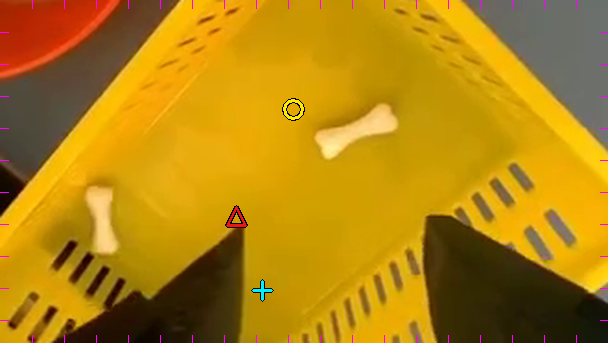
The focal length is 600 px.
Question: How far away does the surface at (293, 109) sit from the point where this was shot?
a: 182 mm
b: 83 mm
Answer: a

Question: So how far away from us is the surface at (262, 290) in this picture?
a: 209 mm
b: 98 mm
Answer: a

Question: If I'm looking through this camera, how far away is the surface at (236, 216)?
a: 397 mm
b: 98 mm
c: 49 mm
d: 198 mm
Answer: d

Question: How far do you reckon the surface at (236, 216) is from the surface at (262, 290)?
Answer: 30 mm

